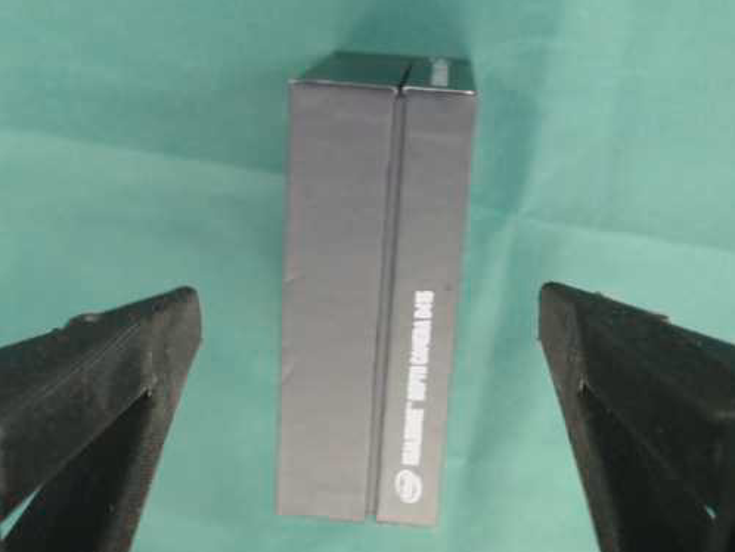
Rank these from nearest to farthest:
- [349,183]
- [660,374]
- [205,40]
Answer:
1. [660,374]
2. [349,183]
3. [205,40]

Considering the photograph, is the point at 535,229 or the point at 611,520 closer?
the point at 611,520

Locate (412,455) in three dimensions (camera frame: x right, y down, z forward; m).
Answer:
(0.015, 0.058, 0.310)

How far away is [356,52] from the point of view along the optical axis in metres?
0.36

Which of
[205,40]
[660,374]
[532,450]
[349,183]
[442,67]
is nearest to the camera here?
[660,374]

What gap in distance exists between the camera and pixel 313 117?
0.28 meters

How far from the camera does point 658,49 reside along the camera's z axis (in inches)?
13.70

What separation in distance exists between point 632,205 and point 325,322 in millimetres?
139

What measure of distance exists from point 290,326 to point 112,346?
0.18 meters

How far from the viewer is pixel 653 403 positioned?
0.363 feet

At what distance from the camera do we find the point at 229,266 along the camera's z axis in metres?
0.39

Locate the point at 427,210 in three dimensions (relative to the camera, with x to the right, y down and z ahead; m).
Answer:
(0.018, -0.020, 0.285)

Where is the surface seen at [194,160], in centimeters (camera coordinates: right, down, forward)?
(-6.9, -4.6, 37.9)

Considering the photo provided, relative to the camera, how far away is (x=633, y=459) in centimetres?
12.8

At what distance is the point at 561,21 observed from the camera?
348mm

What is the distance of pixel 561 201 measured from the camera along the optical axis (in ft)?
1.21

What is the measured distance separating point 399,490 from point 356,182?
103mm

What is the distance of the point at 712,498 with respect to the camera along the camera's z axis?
9.7cm

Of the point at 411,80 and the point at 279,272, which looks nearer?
the point at 411,80

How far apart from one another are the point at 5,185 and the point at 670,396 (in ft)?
1.12

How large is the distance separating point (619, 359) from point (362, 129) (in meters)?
0.17

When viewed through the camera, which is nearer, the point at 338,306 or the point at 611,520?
the point at 611,520

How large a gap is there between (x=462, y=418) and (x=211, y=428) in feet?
0.36
